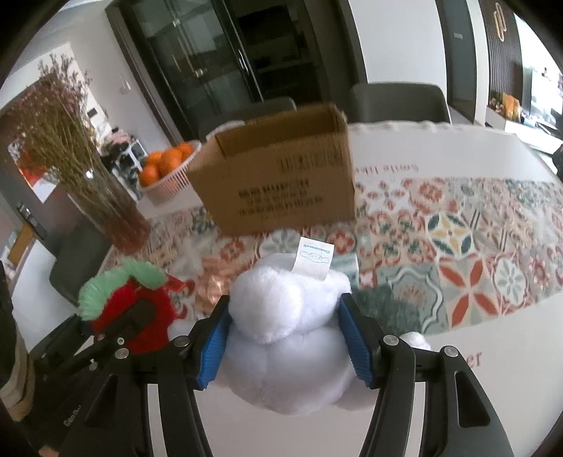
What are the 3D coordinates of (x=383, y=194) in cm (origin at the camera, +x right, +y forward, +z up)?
(18.0, 36.0, 8.6)

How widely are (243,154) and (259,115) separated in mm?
466

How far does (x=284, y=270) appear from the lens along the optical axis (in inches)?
4.08

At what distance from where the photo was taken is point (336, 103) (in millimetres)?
1387

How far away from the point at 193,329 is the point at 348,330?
71mm

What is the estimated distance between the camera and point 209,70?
44.69 inches

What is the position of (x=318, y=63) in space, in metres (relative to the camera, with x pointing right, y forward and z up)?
(0.247, 1.159, 1.288)

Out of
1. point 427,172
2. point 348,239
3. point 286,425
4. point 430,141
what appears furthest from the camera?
point 430,141

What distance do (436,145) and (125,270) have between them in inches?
25.26

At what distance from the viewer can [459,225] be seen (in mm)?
273

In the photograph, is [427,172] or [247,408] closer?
[247,408]

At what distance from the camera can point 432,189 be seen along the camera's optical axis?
33.4 centimetres

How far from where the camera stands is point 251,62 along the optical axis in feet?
3.653

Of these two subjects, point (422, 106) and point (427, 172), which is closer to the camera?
point (427, 172)

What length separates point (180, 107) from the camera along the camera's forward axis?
1.374 meters

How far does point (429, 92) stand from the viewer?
0.483 meters

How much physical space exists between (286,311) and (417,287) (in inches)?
9.33

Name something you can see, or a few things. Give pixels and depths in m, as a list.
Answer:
- patterned floral cloth (457, 252): 0.247 m
- white plush toy (289, 338): 0.092 m
